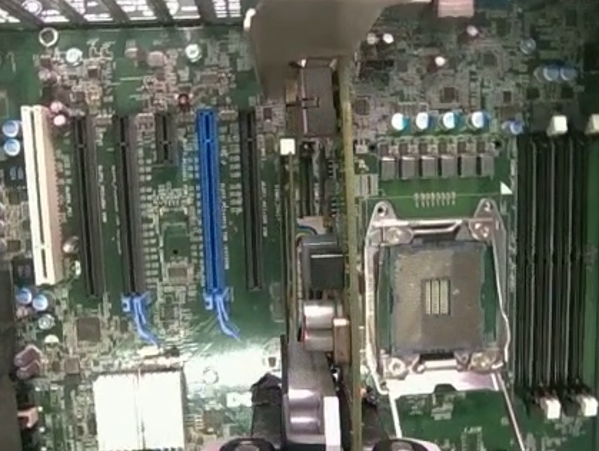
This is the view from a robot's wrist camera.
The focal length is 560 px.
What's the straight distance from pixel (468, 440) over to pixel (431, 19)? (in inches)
8.8 inches
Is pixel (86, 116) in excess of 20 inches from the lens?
No
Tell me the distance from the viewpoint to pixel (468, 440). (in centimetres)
30.9 centimetres
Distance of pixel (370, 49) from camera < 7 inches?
No
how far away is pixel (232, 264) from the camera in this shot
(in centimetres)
28.7 centimetres
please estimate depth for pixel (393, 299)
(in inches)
11.6 inches
